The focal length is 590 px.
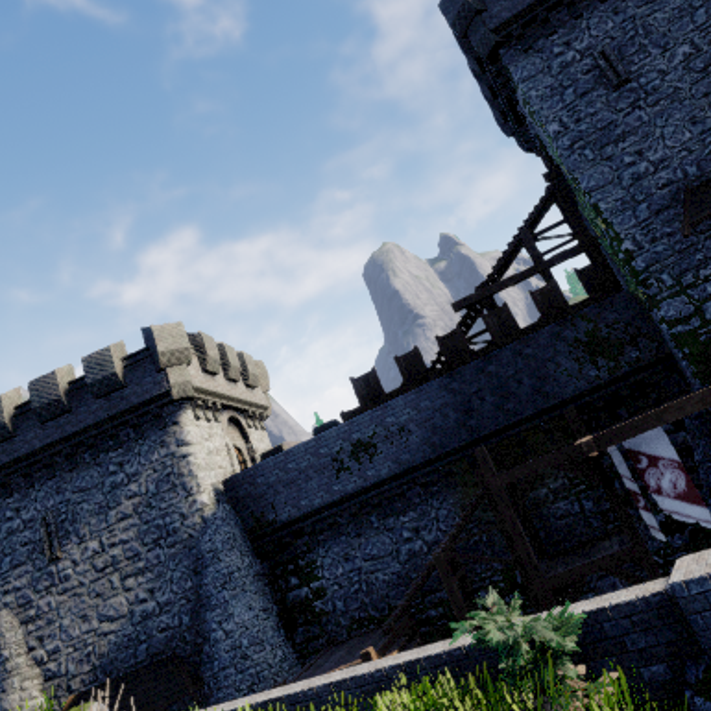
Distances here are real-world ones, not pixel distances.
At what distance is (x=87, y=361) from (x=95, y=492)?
525cm

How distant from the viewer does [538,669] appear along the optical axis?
22.5ft

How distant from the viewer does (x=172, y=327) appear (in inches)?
983

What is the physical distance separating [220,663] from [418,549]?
784cm

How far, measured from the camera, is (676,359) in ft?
64.0

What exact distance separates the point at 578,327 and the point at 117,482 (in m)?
18.9

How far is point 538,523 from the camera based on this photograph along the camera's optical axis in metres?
21.5

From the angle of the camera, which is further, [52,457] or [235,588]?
[52,457]

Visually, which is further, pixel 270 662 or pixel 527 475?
pixel 270 662

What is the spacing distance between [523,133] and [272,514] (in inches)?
813

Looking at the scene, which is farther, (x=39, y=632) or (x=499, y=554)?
(x=39, y=632)

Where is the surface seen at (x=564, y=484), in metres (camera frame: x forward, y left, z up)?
(21.30, -7.38, -4.41)

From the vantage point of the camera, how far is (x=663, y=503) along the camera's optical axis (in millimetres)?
15697

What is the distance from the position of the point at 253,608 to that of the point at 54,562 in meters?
8.44

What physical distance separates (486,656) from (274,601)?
57.2 feet

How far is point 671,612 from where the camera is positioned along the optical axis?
7.52m

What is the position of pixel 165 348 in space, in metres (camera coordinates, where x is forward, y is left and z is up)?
(24.44, 7.70, 0.44)

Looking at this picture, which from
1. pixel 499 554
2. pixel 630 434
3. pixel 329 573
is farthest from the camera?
pixel 329 573

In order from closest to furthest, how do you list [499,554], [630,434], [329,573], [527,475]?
[630,434]
[527,475]
[499,554]
[329,573]

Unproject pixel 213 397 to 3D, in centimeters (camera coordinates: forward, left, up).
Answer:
(2726, 636, -174)

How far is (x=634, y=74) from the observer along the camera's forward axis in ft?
61.7

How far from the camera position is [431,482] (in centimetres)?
2295

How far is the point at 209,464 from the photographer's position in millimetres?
25062
